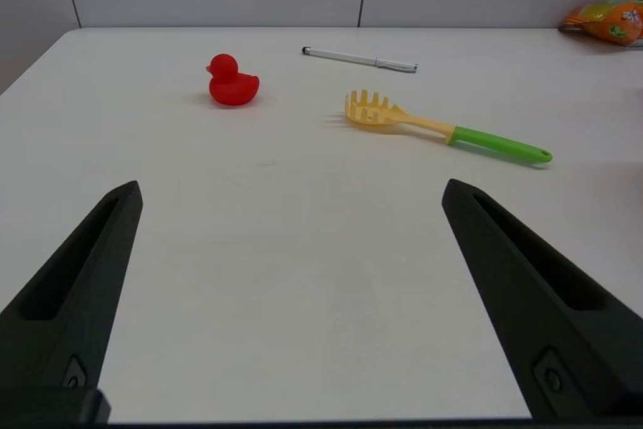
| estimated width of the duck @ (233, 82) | 37 mm |
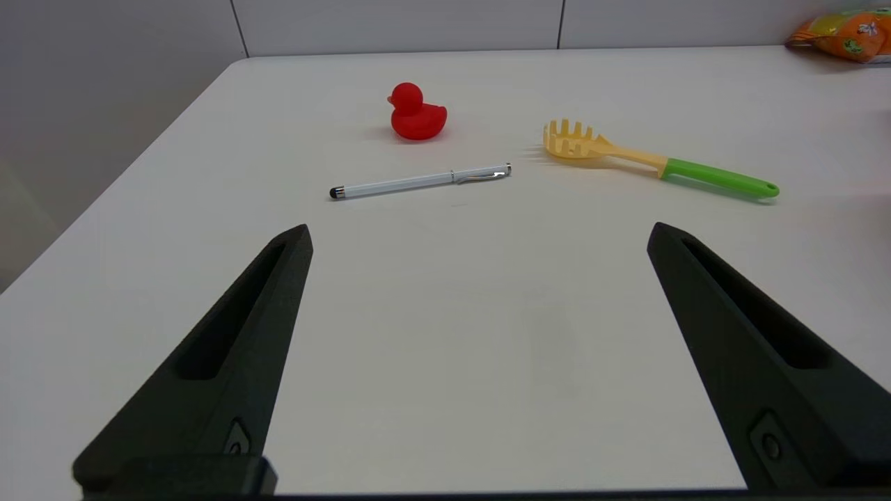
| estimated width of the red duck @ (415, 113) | 36 mm |
